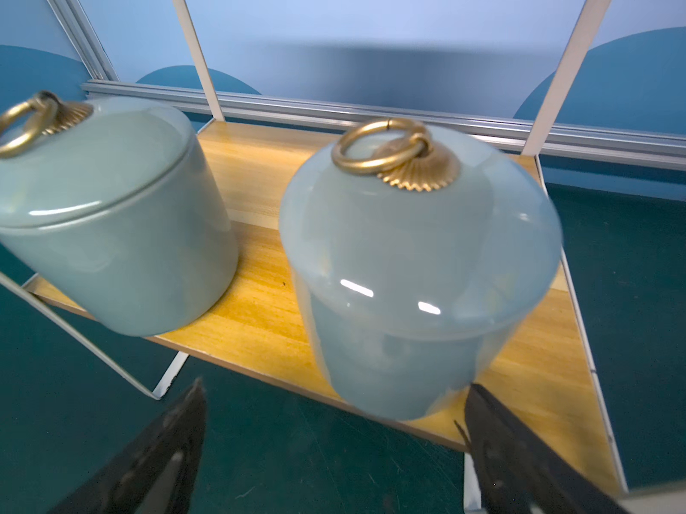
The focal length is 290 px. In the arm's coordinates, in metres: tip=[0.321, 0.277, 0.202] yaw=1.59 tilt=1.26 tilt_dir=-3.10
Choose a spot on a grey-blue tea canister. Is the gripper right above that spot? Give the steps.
Grey-blue tea canister: pixel (94, 195)
Where the gripper would land: (342, 500)
Error right in the picture: about -0.079 m
Error up in the picture: about 0.050 m
Picture right, in the arm's axes = (cos(yaw), sin(yaw)) = (cos(1.59), sin(1.59)) = (-0.019, 1.000)
Picture up, in the arm's axes = (-sin(yaw), cos(yaw)) = (-1.000, -0.019)
Move = error right * picture right + error up * picture up = -0.079 * (-0.019, 1.000) + 0.050 * (-1.000, -0.019) = (-0.048, -0.080) m
Target = tip + move = (0.321, 0.277) + (-0.048, -0.080) = (0.273, 0.197) m
Distance to move = sqrt((-0.048)^2 + (-0.080)^2) = 0.093 m
Lined up (within 0.02 m)? 0.093 >= 0.02, so no
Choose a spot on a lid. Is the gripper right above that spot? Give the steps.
Lid: pixel (374, 236)
Where the gripper would land: (342, 500)
Error right in the picture: about 0.015 m
Error up in the picture: about 0.022 m
Picture right, in the arm's axes = (cos(yaw), sin(yaw)) = (cos(1.59), sin(1.59)) = (-0.019, 1.000)
Picture up, in the arm's axes = (-sin(yaw), cos(yaw)) = (-1.000, -0.019)
Move = error right * picture right + error up * picture up = 0.015 * (-0.019, 1.000) + 0.022 * (-1.000, -0.019) = (-0.022, 0.015) m
Target = tip + move = (0.321, 0.277) + (-0.022, 0.015) = (0.299, 0.292) m
Distance to move = sqrt((-0.022)^2 + 0.015^2) = 0.027 m
Lined up (within 0.02 m)? 0.027 >= 0.02, so no
